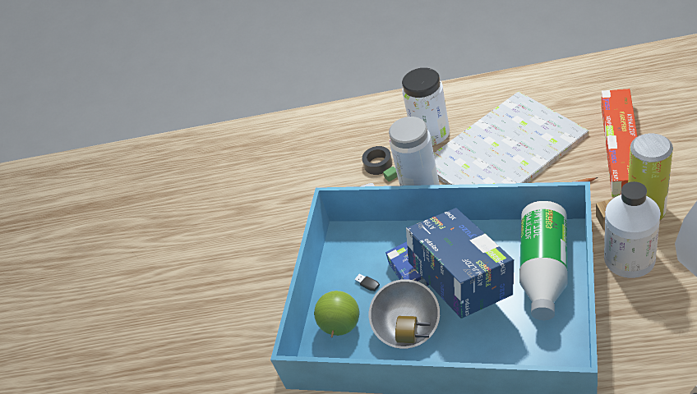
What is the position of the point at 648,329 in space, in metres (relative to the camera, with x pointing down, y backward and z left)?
(0.170, -1.024, -0.384)

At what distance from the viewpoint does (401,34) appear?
2.88 m

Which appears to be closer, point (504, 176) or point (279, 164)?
point (504, 176)

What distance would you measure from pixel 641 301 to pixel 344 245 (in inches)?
16.97

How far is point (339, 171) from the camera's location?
52.80 inches

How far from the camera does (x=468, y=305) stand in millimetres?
1021

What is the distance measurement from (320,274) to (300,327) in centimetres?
10.4

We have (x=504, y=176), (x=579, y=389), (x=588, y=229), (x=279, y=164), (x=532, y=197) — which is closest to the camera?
(x=579, y=389)

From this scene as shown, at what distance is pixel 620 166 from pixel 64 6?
300.4cm

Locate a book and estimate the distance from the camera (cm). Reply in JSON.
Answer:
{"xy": [508, 144], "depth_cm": 128.4}

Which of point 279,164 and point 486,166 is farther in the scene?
point 279,164

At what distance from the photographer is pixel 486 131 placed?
1.31m

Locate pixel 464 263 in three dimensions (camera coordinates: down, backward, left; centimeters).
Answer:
(8.4, -102.1, -14.8)

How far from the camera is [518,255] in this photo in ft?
3.75

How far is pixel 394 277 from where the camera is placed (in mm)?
1163

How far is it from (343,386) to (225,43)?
7.361 feet

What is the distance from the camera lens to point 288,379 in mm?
1057

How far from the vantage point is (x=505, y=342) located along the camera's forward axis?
1.05m
